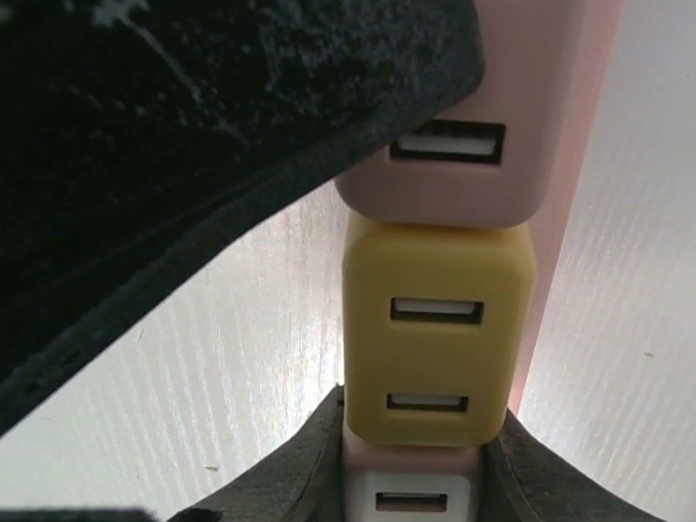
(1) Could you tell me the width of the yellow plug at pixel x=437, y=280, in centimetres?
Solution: Somewhere near 2.5 cm.
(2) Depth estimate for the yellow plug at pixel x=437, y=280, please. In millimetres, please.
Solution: Roughly 78 mm.
